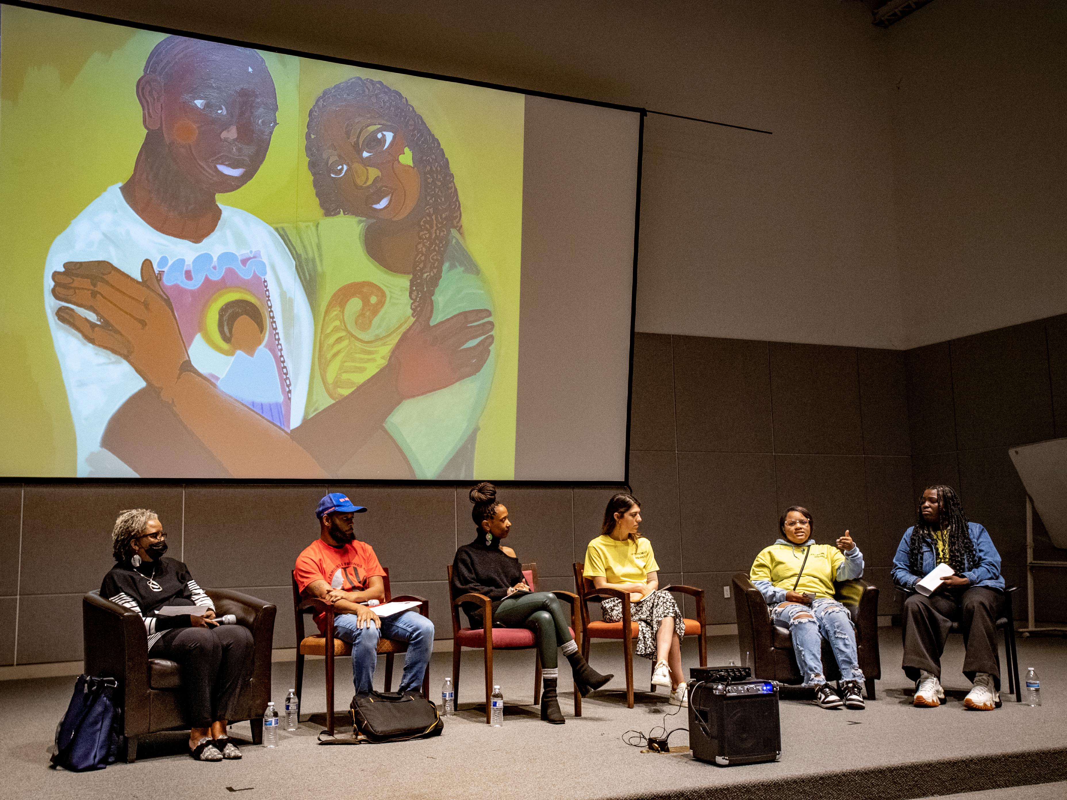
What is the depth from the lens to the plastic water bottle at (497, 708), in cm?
390.8
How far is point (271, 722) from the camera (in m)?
3.574
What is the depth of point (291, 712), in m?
3.912
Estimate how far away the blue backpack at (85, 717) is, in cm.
326.2
